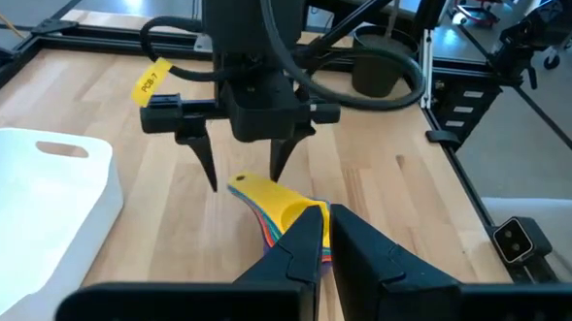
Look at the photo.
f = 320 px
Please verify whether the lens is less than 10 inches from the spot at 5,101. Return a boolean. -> False
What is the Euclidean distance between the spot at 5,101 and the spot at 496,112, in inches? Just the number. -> 98.9
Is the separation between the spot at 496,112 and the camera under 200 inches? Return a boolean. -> True
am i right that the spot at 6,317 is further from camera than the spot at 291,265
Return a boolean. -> True
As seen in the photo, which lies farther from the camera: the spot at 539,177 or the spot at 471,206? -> spot at 539,177
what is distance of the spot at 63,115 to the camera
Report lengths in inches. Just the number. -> 19.3
